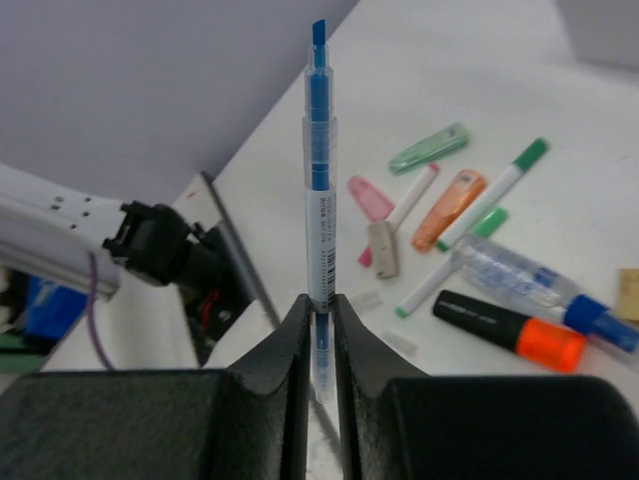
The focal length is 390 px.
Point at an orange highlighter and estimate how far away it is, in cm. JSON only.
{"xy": [466, 185], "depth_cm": 34.0}
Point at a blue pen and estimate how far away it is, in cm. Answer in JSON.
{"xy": [318, 122], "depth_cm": 10.6}
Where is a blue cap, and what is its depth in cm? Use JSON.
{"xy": [589, 317], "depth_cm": 22.8}
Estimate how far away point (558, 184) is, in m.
0.30
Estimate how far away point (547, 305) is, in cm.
25.0
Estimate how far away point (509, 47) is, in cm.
39.9
